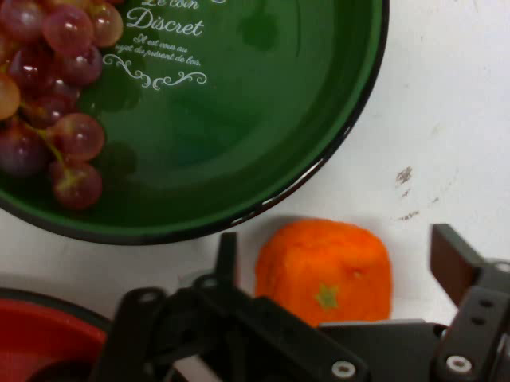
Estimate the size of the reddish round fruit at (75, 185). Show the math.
True span ~ 2.0 cm
Opposite edges: (75, 162), (75, 209)
Span in the image = 209 - 162 = 47 px
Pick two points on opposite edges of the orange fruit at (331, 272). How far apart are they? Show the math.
True span ~ 6.0 cm
Opposite edges: (256, 272), (390, 272)
Span in the image = 390 - 256 = 134 px
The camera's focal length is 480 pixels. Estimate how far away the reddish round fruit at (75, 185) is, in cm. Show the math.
Depth = focal length * true span / span in the image = 480 * 2.0 / 47 = 20.4 cm
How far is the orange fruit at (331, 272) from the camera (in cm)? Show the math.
Depth = focal length * true span / span in the image = 480 * 6.0 / 134 = 21.5 cm
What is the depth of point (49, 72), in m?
0.210
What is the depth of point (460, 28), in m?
0.249
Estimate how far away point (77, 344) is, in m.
0.202
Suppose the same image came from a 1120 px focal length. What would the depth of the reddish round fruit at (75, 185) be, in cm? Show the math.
Depth = focal length * true span / span in the image = 1120 * 2.0 / 47 = 47.7 cm
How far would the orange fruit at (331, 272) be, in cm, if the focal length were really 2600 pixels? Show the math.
Depth = focal length * true span / span in the image = 2600 * 6.0 / 134 = 116.4 cm
